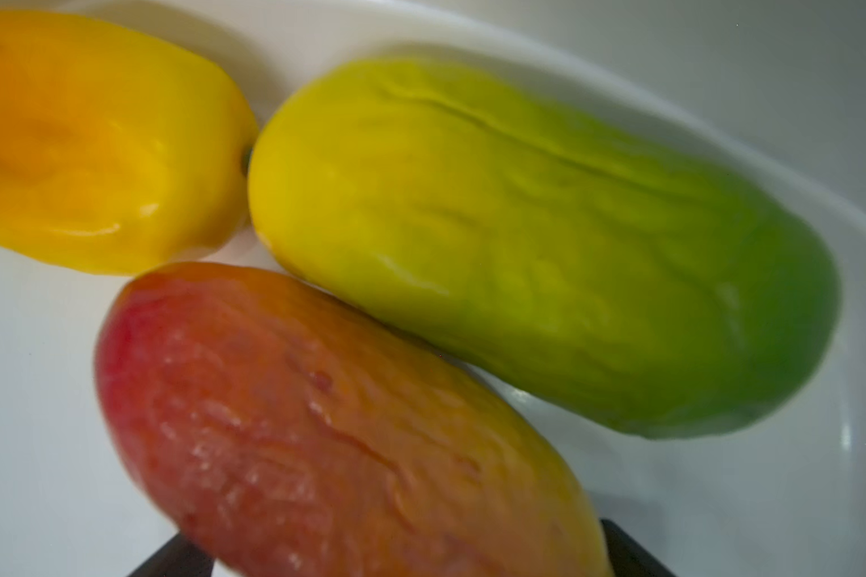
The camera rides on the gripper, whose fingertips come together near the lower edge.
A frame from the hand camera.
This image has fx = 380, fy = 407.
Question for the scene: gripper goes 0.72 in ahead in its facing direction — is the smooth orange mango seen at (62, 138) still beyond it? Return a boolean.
True
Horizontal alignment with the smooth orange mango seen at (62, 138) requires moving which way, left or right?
I'd say left.
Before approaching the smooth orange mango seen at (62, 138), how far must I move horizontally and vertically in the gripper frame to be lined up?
The gripper should go 2.9 in left and 3.3 in up.
